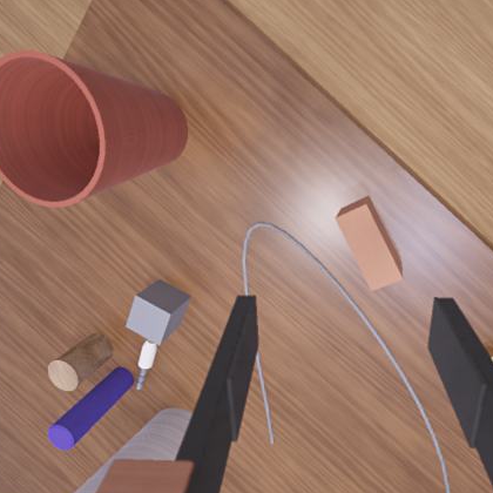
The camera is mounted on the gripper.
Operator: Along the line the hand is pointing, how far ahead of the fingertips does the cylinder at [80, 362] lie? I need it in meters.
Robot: 0.139m.
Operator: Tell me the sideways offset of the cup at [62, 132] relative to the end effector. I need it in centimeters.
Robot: Left: 17.5cm.
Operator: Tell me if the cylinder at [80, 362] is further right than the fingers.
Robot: No.
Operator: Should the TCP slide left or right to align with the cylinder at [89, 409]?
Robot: Left.
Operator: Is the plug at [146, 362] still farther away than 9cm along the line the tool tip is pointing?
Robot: Yes.
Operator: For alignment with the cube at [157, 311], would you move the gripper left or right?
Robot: Left.
